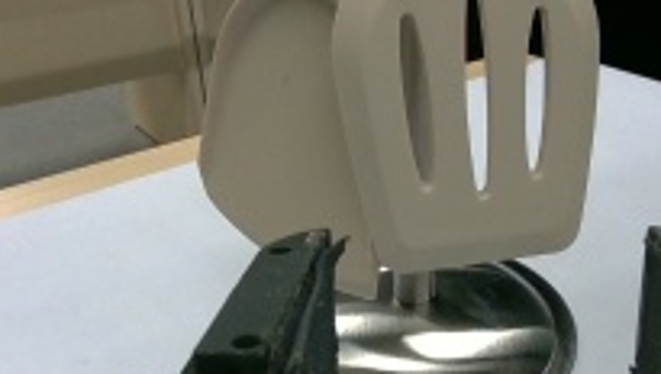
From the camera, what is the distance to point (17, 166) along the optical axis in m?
1.826

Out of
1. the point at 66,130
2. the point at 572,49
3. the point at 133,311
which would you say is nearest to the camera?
the point at 572,49

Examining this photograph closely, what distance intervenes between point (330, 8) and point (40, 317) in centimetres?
22.0

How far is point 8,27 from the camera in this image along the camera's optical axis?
1369 mm

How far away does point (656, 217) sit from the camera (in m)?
0.394

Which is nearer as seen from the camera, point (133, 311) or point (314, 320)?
point (314, 320)

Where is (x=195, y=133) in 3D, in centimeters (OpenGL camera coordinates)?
(-30.2, 12.0, -166.8)

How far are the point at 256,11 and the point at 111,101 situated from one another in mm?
2077

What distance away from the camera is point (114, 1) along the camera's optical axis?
145.1cm

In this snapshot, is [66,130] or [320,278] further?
[66,130]

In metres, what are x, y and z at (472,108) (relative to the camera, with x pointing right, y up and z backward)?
(0.116, 0.064, -0.564)

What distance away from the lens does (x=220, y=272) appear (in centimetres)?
36.8

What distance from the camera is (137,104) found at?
1972mm

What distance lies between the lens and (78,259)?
1.274 ft

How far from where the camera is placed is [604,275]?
0.344 meters

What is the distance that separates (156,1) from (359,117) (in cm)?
139.8

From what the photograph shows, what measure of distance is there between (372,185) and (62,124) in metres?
2.018

